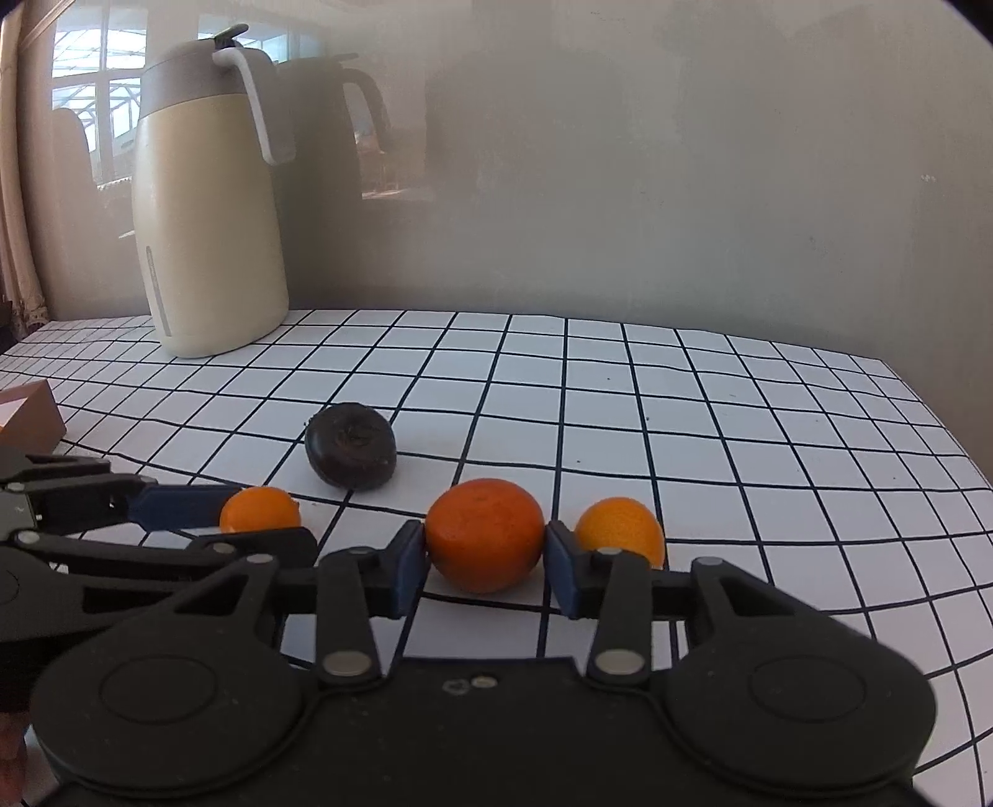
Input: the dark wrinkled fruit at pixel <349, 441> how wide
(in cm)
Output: 4.2 cm
